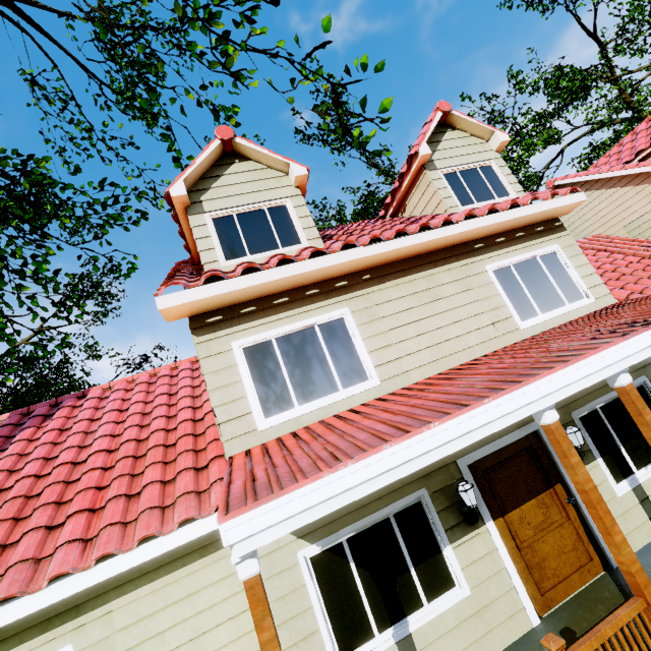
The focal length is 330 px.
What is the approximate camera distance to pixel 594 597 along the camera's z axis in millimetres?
4465

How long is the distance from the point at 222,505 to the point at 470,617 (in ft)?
13.0

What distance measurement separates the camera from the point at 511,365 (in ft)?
13.9

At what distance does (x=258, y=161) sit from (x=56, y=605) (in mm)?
7534

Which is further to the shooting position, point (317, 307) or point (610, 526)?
point (317, 307)

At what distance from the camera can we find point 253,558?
259 centimetres

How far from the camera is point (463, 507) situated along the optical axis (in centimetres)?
470

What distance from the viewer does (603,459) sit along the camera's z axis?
5484 millimetres

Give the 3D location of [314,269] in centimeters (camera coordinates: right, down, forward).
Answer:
(-17, -90, 517)

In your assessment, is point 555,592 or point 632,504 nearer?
point 555,592

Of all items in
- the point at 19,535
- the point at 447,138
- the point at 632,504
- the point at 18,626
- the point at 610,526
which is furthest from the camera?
the point at 447,138

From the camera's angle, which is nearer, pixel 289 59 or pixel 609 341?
pixel 609 341

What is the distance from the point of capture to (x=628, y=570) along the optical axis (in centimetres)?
311

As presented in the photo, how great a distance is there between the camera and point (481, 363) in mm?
5027

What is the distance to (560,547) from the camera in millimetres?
4883

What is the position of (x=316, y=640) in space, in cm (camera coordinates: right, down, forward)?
(-10, 382, 395)

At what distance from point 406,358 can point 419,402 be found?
1485 mm

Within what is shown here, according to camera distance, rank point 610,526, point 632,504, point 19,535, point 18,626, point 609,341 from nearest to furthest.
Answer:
point 610,526 → point 609,341 → point 18,626 → point 19,535 → point 632,504

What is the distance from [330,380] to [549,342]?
3.38 meters

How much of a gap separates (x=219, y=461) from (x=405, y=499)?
2.93 meters

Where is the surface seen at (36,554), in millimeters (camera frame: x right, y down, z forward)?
(-3820, 3028, 4297)

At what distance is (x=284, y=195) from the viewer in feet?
20.2

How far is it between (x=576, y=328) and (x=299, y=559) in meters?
5.54
